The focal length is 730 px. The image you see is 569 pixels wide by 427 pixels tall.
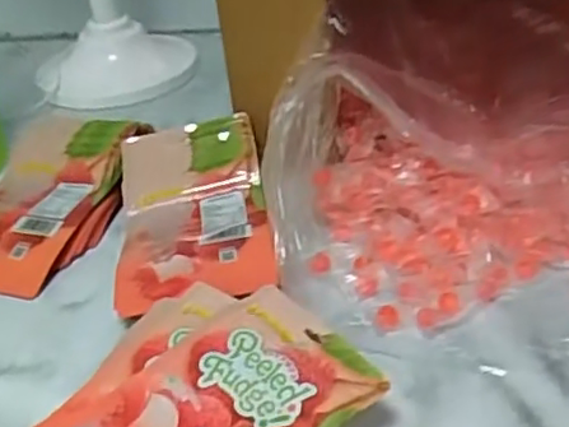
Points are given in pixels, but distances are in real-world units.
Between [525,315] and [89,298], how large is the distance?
1.382 feet

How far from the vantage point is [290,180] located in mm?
755

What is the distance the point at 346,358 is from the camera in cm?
58.4

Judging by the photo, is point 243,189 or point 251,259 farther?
point 243,189

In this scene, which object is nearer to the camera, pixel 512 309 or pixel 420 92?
pixel 512 309

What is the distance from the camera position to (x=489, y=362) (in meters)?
0.640

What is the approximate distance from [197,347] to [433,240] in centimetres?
26.7

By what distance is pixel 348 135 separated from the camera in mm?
821

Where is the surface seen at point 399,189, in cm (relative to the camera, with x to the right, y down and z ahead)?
(12.0, -2.6, 77.1)

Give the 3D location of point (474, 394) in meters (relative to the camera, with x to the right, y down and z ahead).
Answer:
(0.157, 0.149, 0.613)

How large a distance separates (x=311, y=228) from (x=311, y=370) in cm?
25.3

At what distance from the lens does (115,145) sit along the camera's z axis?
2.834ft

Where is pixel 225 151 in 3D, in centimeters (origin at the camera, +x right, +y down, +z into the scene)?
(-6.7, -7.2, 83.8)

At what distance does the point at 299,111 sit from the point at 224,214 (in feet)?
0.519

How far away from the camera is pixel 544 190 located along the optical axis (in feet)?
2.467

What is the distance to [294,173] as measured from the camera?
0.751 metres

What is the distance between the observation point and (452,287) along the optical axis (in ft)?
2.278

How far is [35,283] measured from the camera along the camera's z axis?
778 mm

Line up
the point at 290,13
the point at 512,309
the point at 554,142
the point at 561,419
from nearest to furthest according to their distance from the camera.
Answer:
the point at 561,419 → the point at 512,309 → the point at 554,142 → the point at 290,13

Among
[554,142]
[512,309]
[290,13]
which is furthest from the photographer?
[290,13]

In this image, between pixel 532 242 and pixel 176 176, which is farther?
pixel 176 176

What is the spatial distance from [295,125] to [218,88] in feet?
1.856

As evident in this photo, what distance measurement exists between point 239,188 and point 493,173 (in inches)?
10.76
